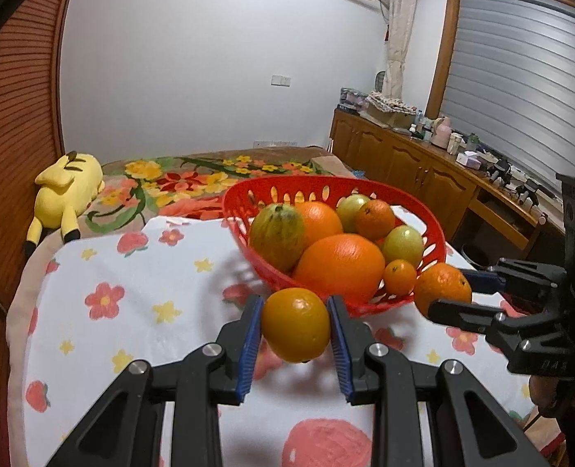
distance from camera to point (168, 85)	150.1 centimetres
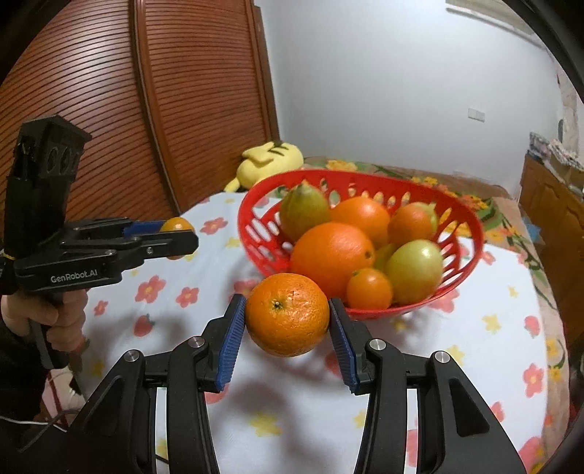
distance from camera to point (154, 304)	25.4 centimetres
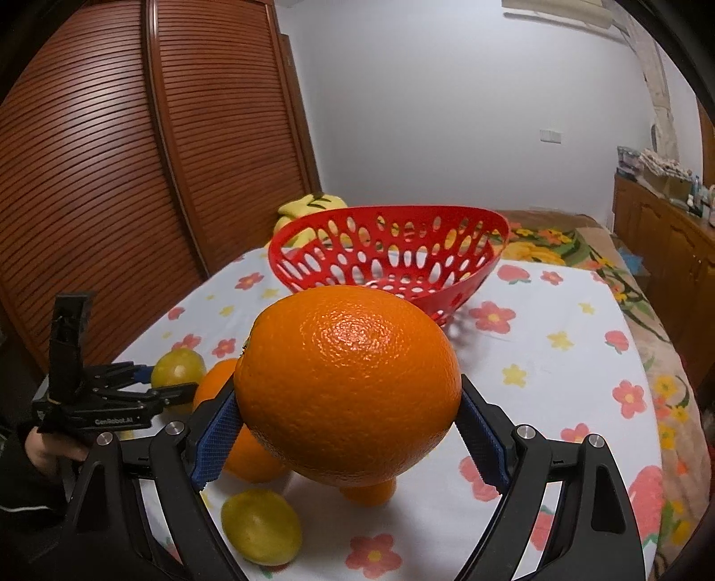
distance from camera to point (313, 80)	175.4 centimetres
